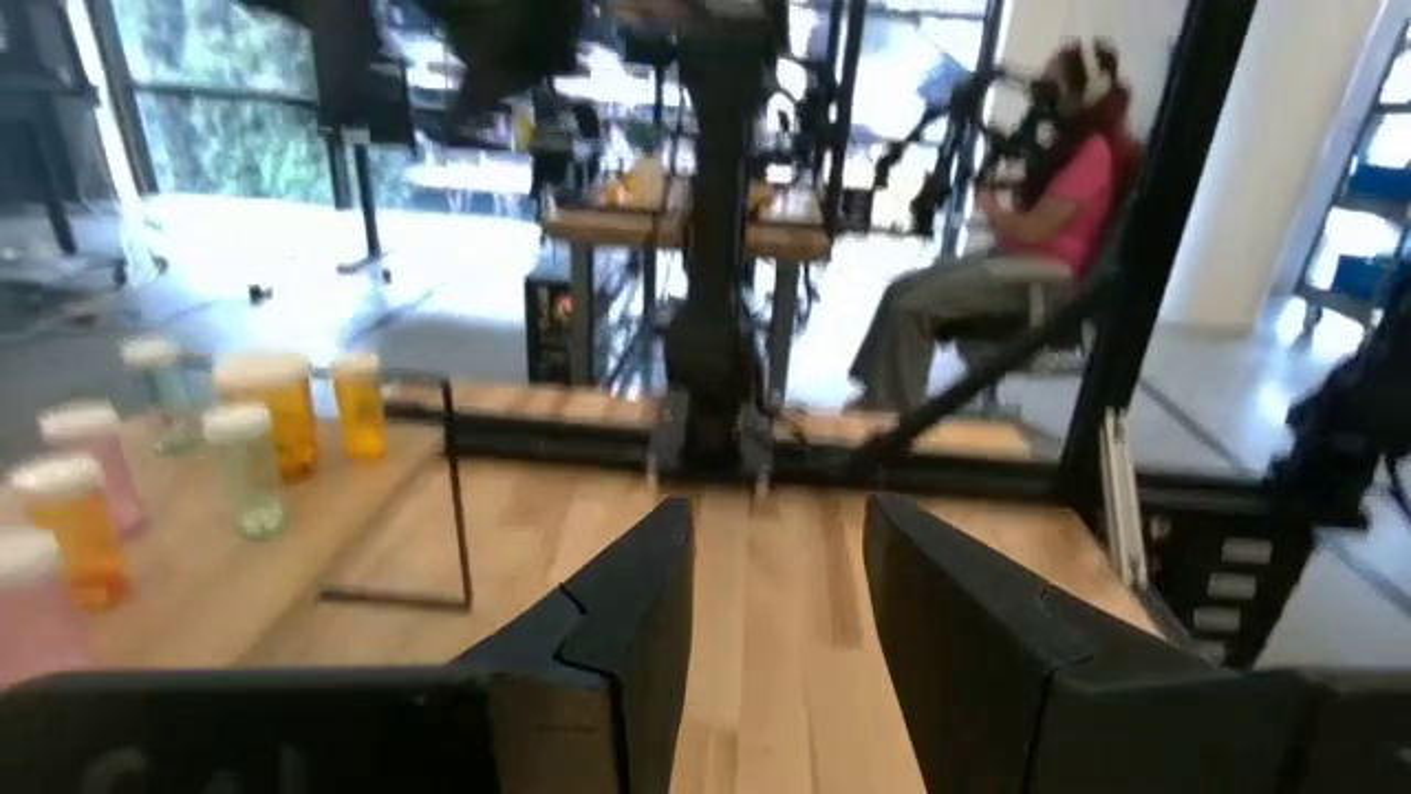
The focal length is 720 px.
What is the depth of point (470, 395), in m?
0.835
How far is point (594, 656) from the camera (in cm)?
6.1
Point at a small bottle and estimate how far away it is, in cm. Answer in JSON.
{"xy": [237, 422], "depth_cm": 32.1}
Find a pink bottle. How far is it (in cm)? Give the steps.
Position in the image: (80, 426)
Edges: (64, 405), (144, 507)
Size in the image = sqrt((144 - 64)^2 + (507 - 405)^2) = 130 px
Physical size: about 5.8 cm
Depth = focal length * physical size / size in the image = 720 * 5.8 / 130 = 32.1 cm
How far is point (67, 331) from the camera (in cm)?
297.6
